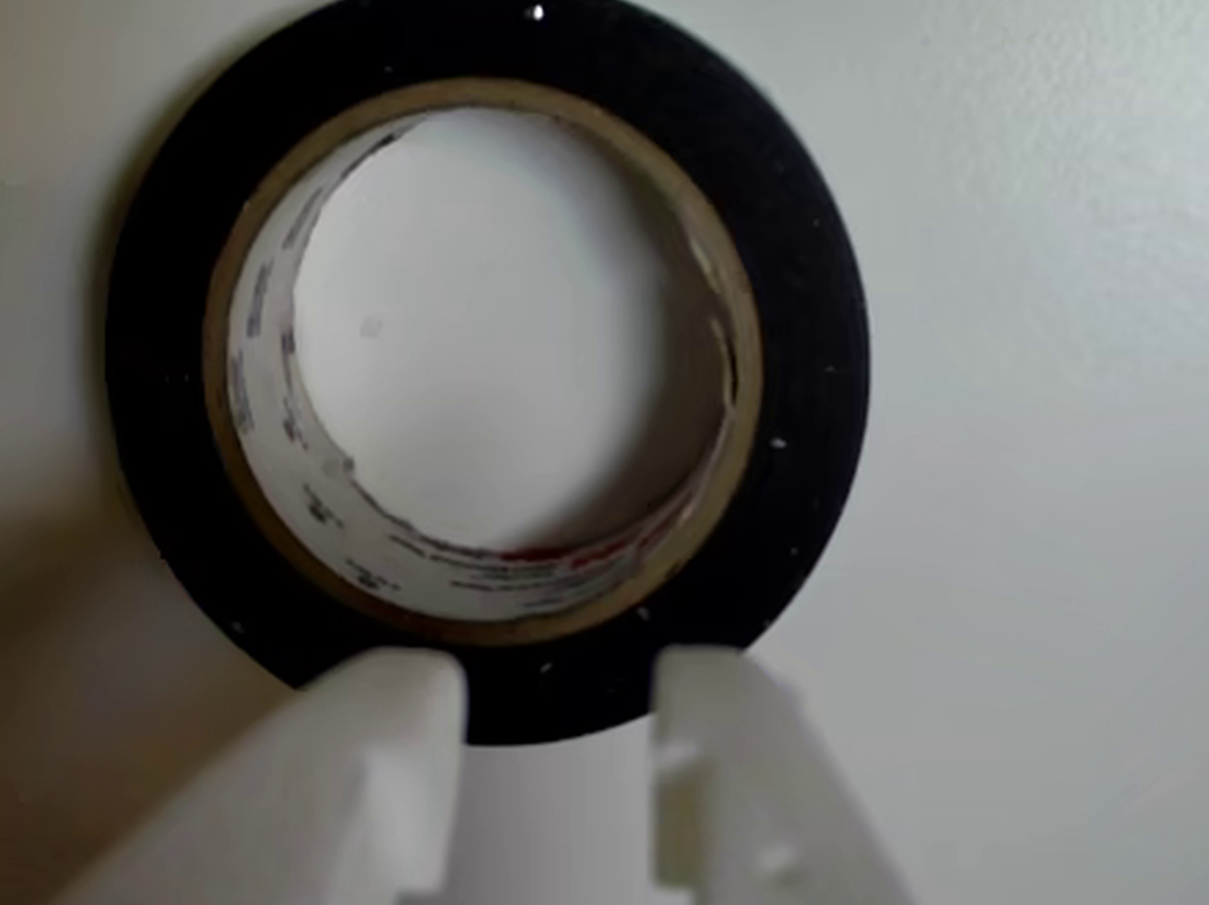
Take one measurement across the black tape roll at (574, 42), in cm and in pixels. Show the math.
Physical size ≈ 12.7 cm
Edge pixels: (122, 235), (853, 468)
Apparent size = √((853 - 122)² + (468 - 235)²) = 767 px
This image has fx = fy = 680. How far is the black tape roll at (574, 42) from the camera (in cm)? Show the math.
Depth = focal length × physical size / apparent size = 680 × 12.7 / 767 = 11.3 cm
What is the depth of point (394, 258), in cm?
11.9
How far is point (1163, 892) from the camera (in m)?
0.140
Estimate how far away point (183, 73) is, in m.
0.113
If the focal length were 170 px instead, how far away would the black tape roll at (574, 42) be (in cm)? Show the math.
Depth = focal length × physical size / apparent size = 170 × 12.7 / 767 = 2.8 cm
